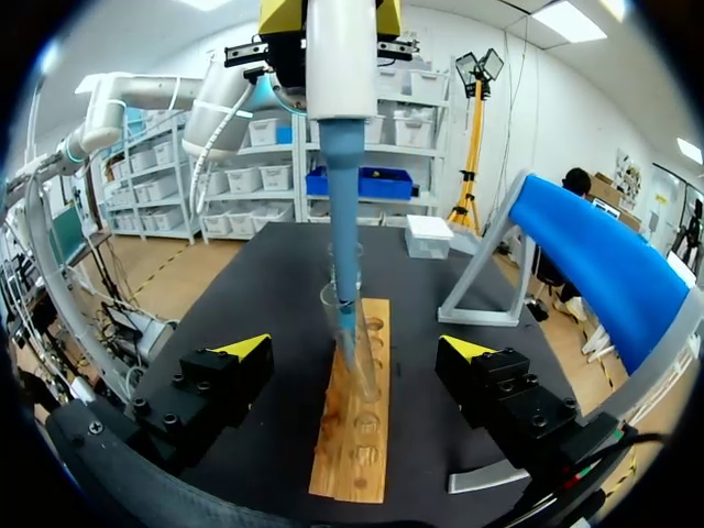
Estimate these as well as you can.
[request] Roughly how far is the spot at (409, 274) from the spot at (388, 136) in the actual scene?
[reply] 172.9 centimetres
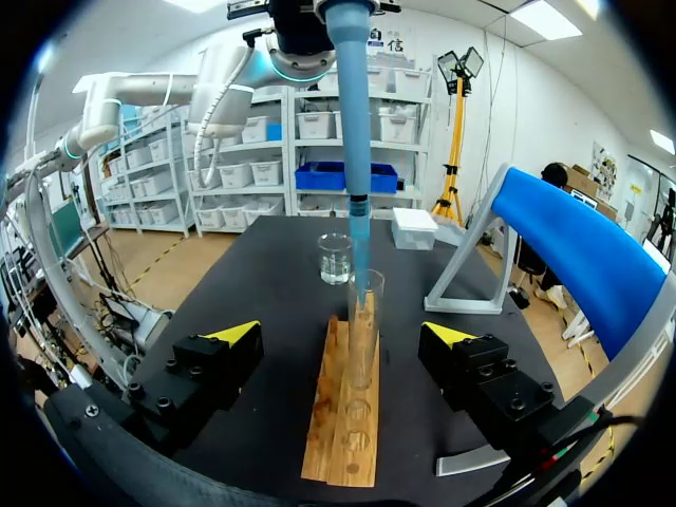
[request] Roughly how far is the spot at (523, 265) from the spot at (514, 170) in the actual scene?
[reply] 148.1 centimetres
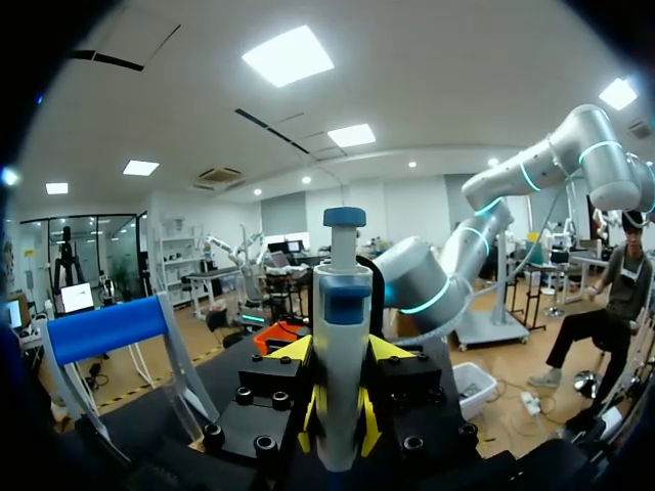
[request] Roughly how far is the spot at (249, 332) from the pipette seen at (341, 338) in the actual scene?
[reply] 190.0 centimetres
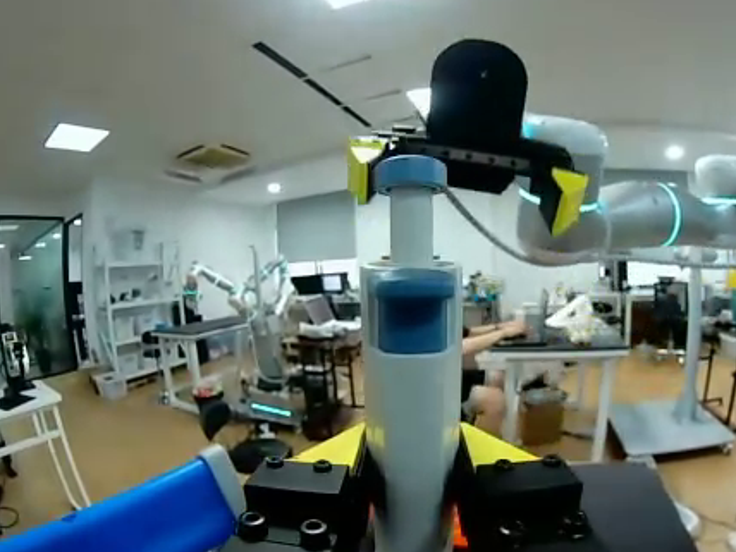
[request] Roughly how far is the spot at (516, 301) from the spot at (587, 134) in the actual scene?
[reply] 502.0 centimetres
